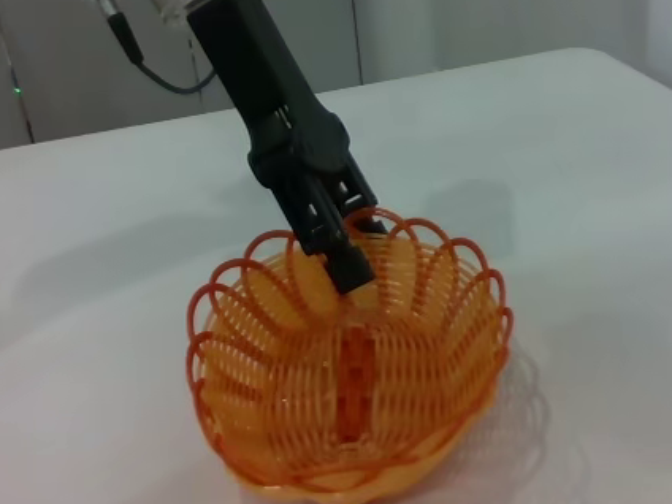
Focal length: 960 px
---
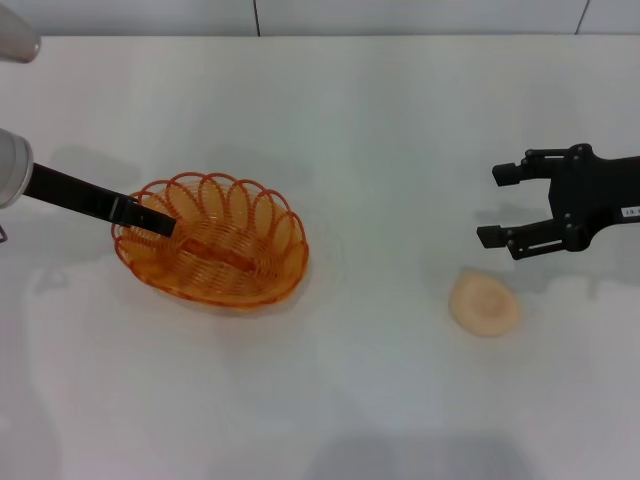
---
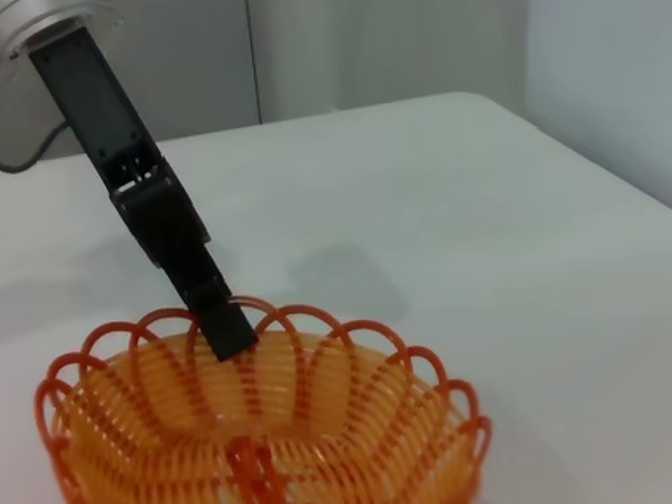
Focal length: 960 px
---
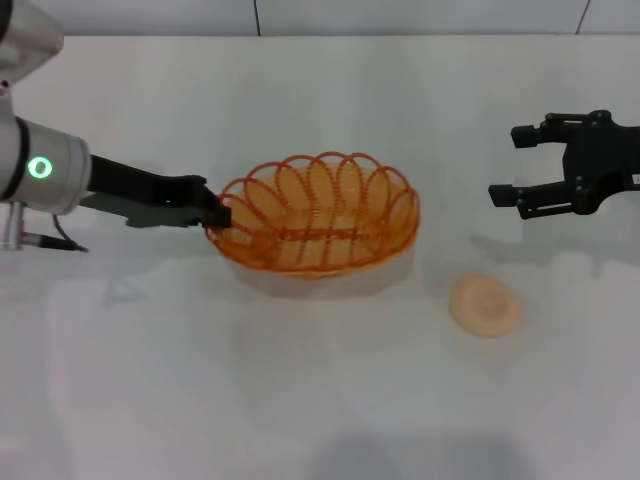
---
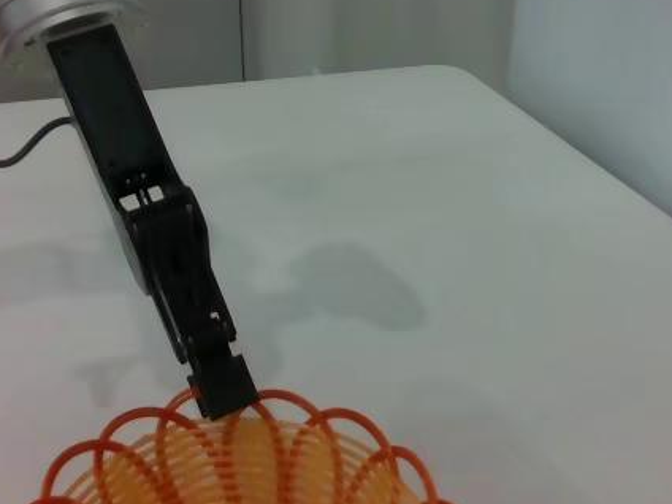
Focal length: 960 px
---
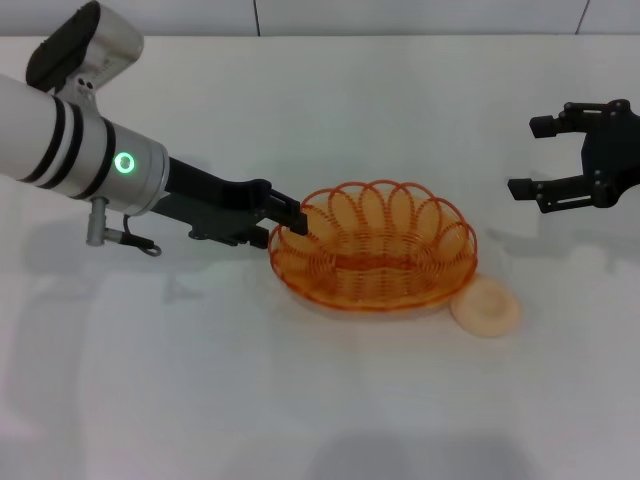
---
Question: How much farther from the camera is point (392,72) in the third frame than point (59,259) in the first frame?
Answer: 0.836 metres

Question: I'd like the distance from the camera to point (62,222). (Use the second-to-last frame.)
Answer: 0.593 metres

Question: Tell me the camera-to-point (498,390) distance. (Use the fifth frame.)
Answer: 0.469 metres

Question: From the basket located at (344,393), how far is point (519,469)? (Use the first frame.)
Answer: 0.085 metres

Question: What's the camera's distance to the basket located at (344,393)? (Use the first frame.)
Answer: 0.435 metres

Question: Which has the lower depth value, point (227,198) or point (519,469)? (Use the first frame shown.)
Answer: point (519,469)

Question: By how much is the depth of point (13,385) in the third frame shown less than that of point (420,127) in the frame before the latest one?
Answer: 0.240 metres

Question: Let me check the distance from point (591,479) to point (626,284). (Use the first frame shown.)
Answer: 0.148 metres

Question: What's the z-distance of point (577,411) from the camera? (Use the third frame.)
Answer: 0.462 metres

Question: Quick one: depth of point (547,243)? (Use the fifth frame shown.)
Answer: 0.595 metres

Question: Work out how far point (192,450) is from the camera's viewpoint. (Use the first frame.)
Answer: 0.427 metres

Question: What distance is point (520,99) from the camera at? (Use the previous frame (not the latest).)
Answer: 0.837 metres

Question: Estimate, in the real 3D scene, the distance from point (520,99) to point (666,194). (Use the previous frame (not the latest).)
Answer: 0.203 metres

